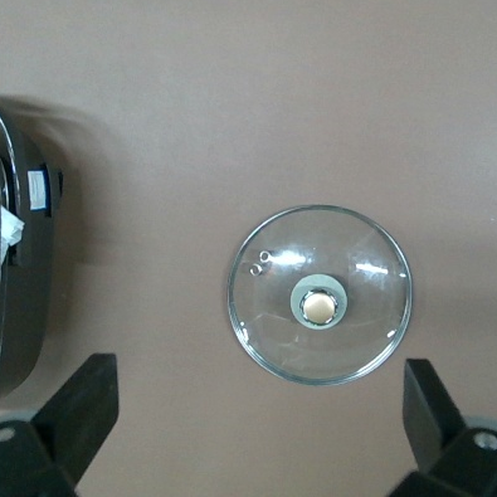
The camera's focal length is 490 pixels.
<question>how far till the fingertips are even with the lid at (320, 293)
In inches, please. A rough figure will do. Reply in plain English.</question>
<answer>16 inches or so.</answer>
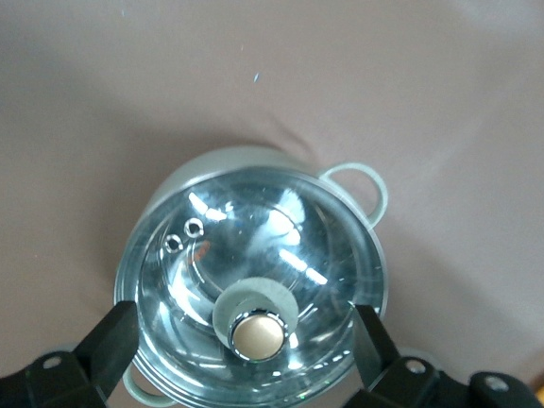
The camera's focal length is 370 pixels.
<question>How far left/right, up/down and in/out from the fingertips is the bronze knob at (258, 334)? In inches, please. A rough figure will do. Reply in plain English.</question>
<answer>Go 0 inches right, 2 inches down and 4 inches forward.</answer>
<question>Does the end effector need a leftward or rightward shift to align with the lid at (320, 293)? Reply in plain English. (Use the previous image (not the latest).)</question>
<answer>Should be right.</answer>
